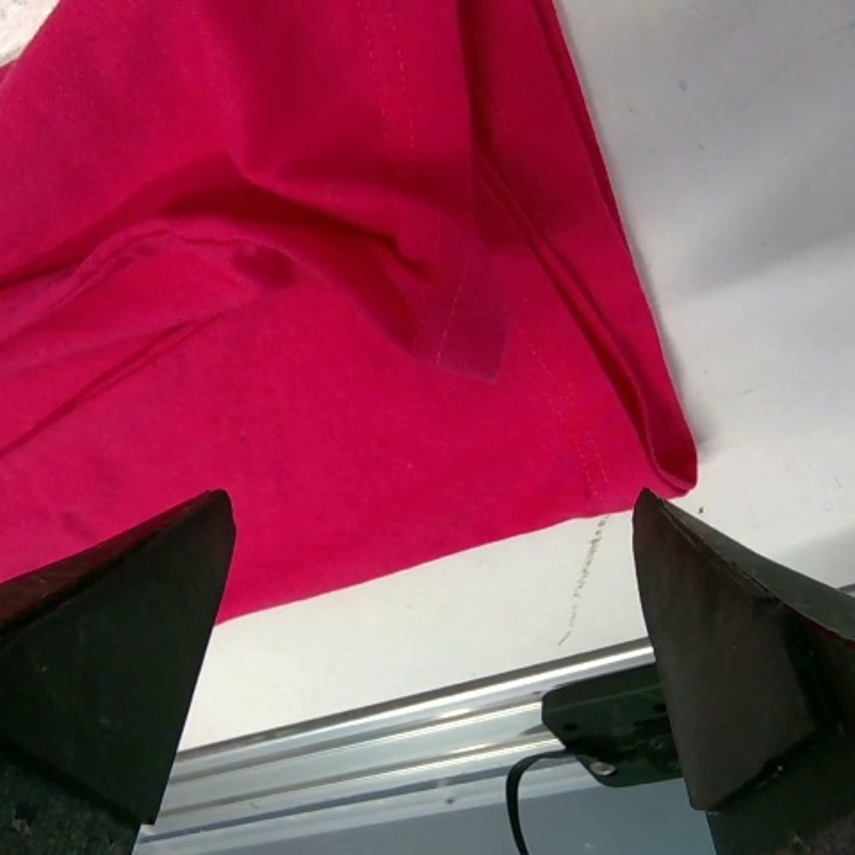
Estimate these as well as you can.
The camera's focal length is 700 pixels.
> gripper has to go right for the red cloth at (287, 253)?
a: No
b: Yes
a: No
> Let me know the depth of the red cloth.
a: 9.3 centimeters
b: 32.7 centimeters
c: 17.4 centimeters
c: 17.4 centimeters
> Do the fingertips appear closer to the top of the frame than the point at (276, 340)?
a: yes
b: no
b: no
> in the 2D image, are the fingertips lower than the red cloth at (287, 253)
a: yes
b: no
a: yes
